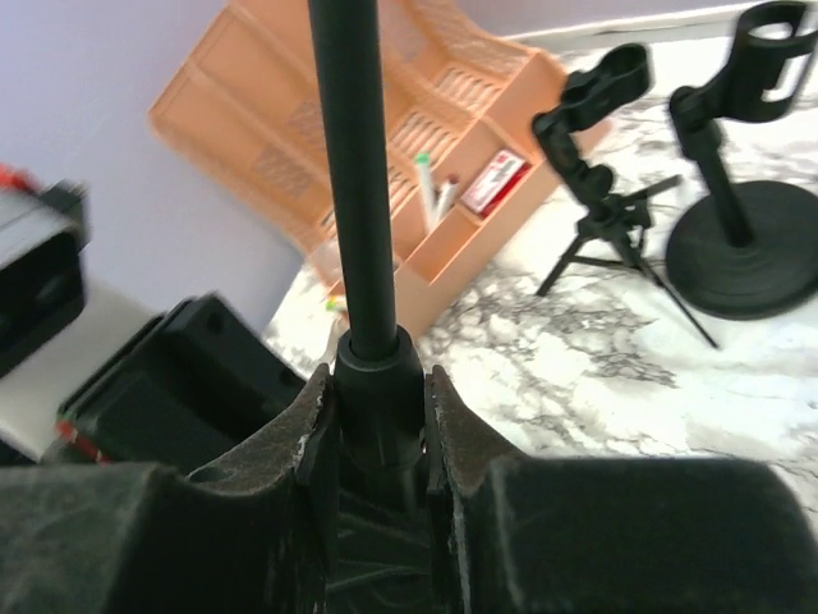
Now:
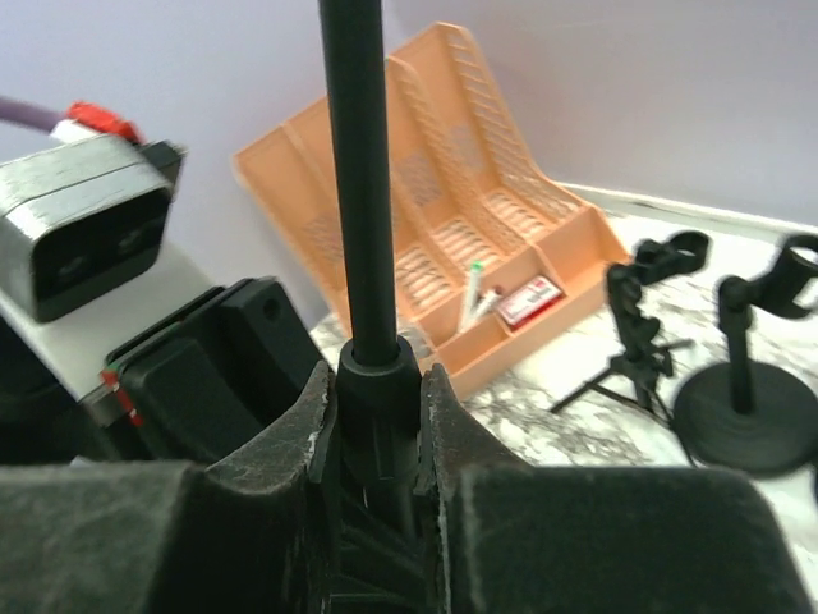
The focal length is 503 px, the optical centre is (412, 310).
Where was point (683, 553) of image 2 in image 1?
on the gripper
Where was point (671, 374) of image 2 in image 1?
[649, 223]
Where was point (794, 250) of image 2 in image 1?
[754, 32]
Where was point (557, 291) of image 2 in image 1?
[521, 161]
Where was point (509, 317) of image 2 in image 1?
[476, 205]
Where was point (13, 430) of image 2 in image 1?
out of view
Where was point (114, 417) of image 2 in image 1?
moved
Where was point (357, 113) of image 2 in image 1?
moved
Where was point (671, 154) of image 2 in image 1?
out of view
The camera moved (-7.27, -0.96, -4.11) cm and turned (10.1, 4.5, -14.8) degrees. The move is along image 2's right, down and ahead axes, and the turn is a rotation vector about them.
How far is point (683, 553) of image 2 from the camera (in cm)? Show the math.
Same point in image 1: it moves with the camera, so can't triangulate
Depth ≈ 3.0 cm
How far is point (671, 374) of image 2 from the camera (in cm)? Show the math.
Same point in image 1: (649, 223)
Lens distortion: small
With the camera's turn undone = (649, 223) rotated by (-10.1, -4.5, 14.8) degrees = (604, 369)
Shift in x = 604 - 671 = -67 px
Pixels from centre = 604 - 412 = 192 px
Depth = (focal length * move right - pixels from centre * move ahead) / shift = (503 * (-7.27) - 192 * (-4.11)) / (-67) = (-3656.81 - (-789.12)) / (-67) = -2867.69 / (-67) = 42.8 cm
